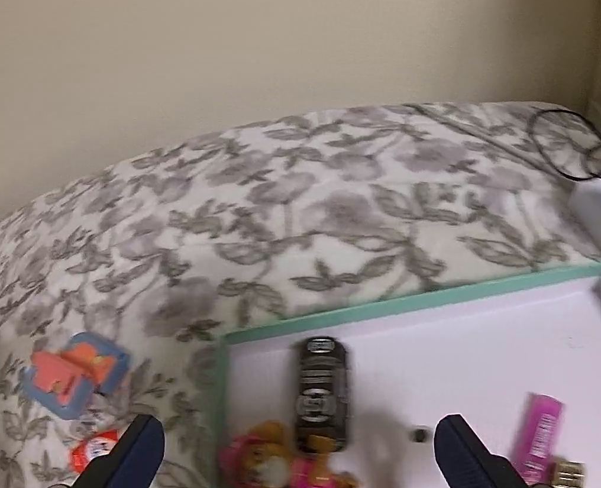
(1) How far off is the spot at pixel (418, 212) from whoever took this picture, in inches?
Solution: 11.9 inches
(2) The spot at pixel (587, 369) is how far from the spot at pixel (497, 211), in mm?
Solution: 155 millimeters
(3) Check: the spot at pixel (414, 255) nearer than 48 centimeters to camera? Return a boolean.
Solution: true
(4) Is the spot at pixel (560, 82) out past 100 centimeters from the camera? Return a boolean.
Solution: false
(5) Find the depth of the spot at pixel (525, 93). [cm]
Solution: 43.3 centimeters
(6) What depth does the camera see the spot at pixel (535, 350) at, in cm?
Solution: 19.7 centimeters
